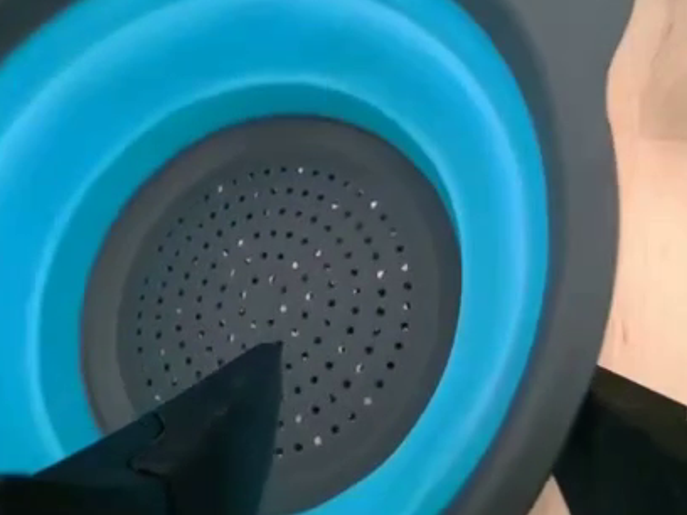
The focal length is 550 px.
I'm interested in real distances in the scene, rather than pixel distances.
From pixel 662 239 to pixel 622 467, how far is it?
0.896 ft

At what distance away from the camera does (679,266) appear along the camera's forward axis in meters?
0.296

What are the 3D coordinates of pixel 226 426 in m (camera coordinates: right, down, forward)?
(-0.016, 0.023, 0.073)

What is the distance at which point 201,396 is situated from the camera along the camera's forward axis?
0.262 ft

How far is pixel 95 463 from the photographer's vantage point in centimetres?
6.0

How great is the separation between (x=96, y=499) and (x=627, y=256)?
318 millimetres

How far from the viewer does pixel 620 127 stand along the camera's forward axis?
13.02 inches

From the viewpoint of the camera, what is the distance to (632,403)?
2.96 inches

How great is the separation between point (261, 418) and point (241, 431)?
1.0cm

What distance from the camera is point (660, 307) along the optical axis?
29.2 centimetres

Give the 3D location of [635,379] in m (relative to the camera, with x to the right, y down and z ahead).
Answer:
(0.157, 0.065, 0.284)

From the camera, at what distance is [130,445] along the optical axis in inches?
2.56

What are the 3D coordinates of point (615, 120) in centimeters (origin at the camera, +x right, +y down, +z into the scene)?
(16.8, -8.4, 33.3)

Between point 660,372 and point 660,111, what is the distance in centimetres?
15.8

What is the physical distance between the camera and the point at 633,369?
28.6 centimetres

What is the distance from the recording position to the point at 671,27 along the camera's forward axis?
1.123 ft
